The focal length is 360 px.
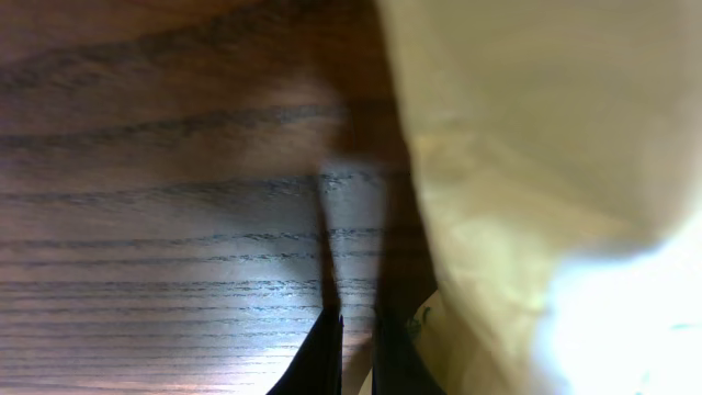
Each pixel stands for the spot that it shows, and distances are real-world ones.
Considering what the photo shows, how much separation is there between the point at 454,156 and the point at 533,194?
0.069 feet

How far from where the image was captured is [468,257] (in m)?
0.084

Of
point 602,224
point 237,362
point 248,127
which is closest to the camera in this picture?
point 248,127

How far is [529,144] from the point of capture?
6.7 cm

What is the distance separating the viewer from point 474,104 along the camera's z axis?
0.061 meters

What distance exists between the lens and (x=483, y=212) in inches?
3.00

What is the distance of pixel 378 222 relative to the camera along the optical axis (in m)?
0.076

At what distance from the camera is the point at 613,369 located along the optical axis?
116 millimetres

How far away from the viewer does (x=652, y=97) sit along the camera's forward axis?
62 mm

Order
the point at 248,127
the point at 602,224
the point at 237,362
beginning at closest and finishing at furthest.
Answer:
the point at 248,127 < the point at 602,224 < the point at 237,362

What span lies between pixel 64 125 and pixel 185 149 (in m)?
0.018

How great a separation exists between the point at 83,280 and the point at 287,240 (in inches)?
1.83

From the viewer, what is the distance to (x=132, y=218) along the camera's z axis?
6.9 cm

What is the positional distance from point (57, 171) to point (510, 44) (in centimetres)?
7.8

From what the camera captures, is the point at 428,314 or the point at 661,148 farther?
the point at 428,314

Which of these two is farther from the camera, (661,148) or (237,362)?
(237,362)

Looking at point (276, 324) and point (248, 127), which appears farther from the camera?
point (276, 324)

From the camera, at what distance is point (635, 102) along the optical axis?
0.205 feet

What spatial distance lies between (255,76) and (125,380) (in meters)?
0.106

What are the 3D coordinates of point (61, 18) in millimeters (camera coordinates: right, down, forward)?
(-38, -24, 47)

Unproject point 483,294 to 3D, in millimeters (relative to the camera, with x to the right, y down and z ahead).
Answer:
(34, 25, 92)

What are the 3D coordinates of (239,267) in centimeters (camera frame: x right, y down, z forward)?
(-2.5, 1.5, 8.0)

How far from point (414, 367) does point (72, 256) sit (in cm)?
7.3
